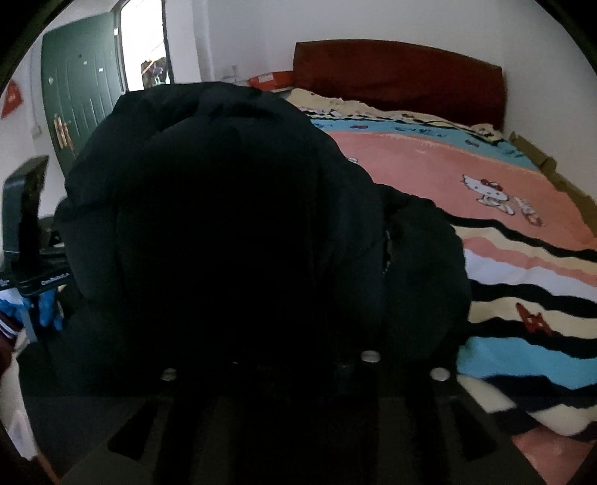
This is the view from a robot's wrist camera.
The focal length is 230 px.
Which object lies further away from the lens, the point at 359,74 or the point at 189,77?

The point at 359,74.

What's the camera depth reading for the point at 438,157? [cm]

61.3 centimeters.

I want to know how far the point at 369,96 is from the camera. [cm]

115.9 centimeters.

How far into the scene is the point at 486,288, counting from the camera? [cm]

24.1 centimeters.

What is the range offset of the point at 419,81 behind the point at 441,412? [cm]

92.8 centimeters.

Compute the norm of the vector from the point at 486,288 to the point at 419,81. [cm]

140.1 centimeters.

